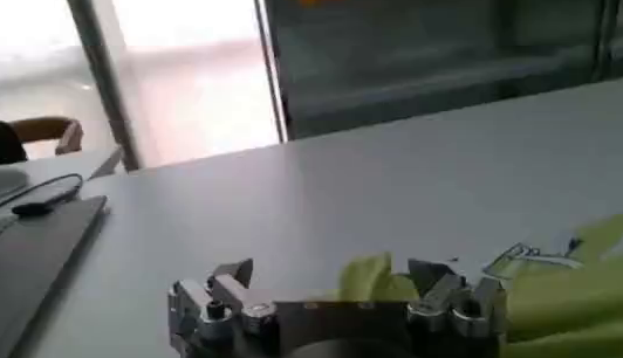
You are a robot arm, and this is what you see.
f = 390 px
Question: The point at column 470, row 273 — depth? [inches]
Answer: 10.9

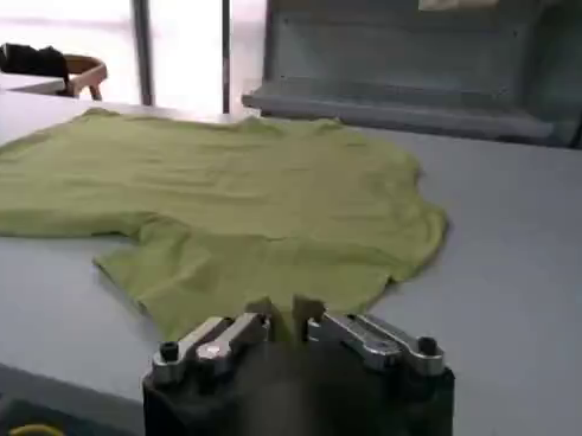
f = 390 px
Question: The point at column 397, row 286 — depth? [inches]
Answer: 10.8

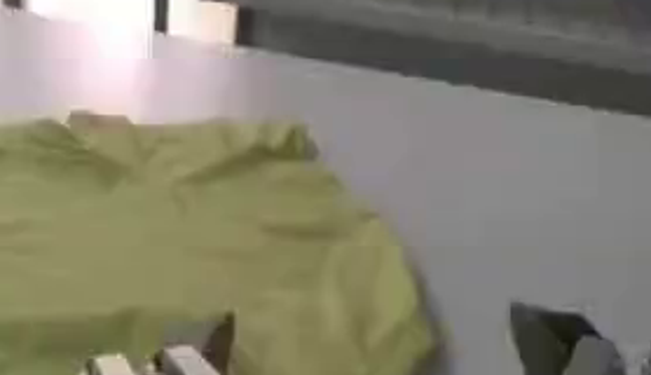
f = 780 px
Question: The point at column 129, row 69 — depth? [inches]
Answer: 24.4

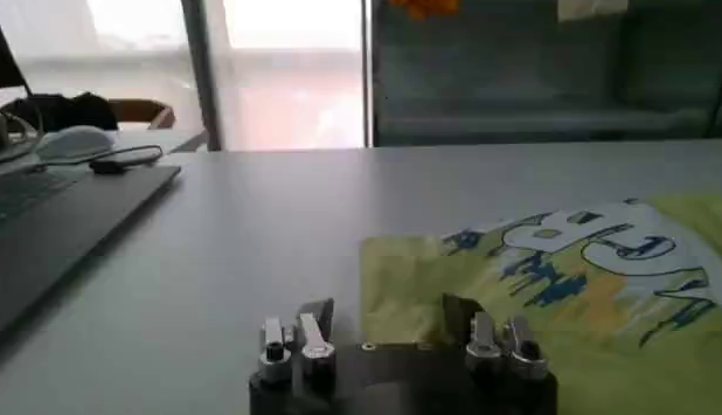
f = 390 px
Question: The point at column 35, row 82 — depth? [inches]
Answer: 66.7

